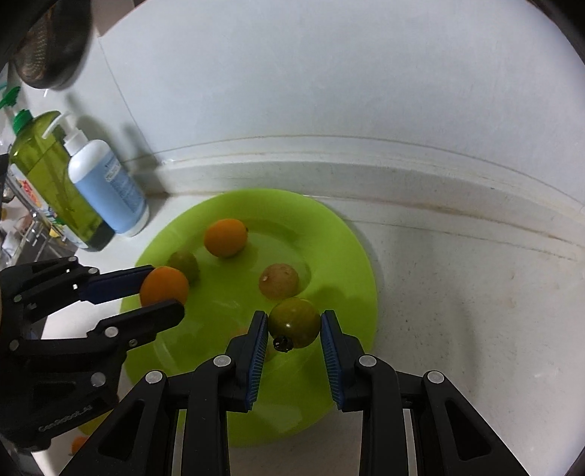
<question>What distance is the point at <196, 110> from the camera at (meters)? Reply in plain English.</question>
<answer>Depth: 0.193 m.</answer>
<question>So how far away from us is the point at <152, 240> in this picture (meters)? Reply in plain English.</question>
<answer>Looks like 0.209 m.</answer>
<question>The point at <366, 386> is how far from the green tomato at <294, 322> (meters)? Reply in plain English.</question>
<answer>Roughly 0.050 m in a straight line.</answer>
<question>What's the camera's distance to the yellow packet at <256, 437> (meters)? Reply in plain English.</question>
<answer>No yellow packet in view, so I can't say.</answer>
